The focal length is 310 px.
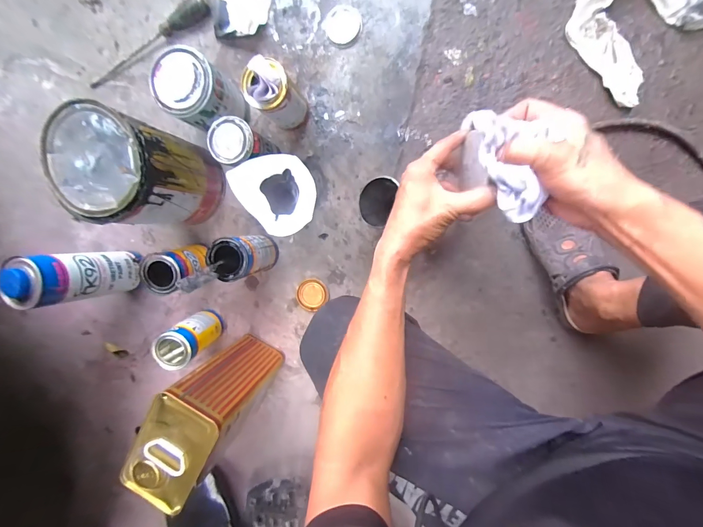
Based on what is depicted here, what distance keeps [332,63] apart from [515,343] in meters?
0.63

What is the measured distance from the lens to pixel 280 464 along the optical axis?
2.256 ft

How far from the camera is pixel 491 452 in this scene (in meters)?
0.35

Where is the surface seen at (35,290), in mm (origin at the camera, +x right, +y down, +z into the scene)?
(-476, 40, 474)

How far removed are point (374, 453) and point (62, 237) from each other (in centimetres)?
75.9

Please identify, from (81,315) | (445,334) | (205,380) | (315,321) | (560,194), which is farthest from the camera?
(81,315)

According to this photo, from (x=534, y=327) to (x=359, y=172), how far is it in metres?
0.45

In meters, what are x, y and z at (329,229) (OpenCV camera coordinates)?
(-0.043, -0.066, 0.617)

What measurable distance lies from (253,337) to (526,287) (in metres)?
0.55

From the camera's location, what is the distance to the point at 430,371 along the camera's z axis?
38.4 centimetres

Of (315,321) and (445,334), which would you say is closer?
(315,321)

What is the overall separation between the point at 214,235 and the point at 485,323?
1.878 ft

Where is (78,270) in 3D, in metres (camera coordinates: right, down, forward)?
(-0.457, 0.011, 0.528)

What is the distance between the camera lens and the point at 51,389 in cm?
76.0

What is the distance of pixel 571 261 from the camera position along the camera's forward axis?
52.0 cm

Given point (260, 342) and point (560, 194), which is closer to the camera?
point (560, 194)

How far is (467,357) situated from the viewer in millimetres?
624

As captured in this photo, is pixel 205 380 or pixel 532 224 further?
pixel 532 224

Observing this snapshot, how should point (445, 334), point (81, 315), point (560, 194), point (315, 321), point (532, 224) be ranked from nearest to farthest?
point (560, 194), point (315, 321), point (532, 224), point (445, 334), point (81, 315)

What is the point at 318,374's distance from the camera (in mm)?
401

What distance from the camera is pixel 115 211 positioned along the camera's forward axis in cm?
43.7

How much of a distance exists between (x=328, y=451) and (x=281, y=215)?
1.156 ft

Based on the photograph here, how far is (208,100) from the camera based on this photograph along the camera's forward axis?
0.49m
